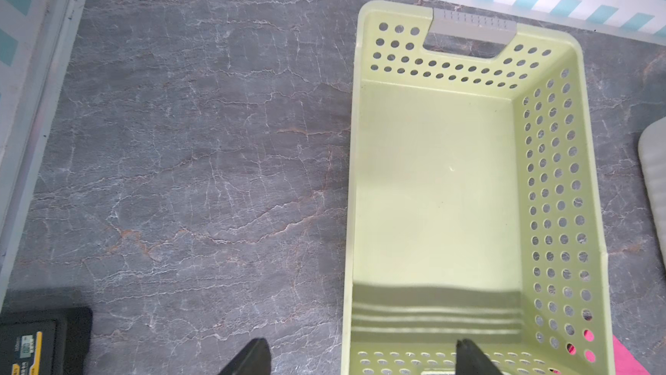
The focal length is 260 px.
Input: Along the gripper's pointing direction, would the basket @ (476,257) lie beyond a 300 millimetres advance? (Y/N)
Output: N
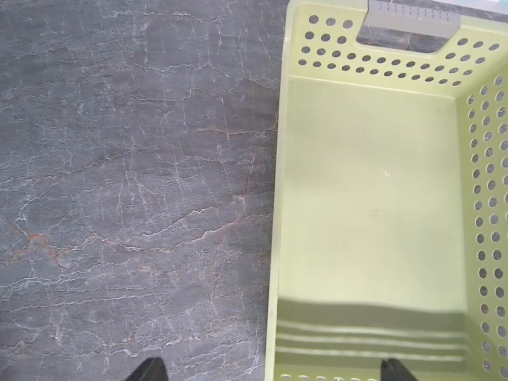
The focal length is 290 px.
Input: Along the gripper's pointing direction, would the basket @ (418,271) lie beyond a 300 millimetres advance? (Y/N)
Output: N
